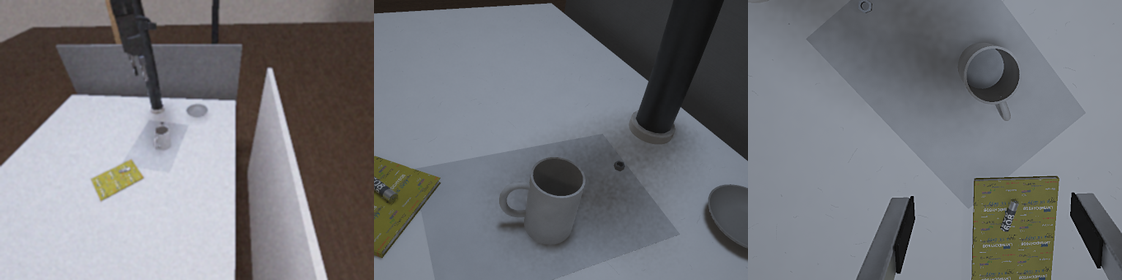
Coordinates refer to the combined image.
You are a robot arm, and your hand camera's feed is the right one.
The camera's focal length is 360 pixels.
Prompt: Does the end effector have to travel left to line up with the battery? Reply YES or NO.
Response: NO

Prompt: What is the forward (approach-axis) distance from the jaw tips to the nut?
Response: 33.6 centimeters

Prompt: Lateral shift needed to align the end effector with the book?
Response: 7.7 centimeters right

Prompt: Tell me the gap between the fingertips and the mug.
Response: 35.8 centimeters

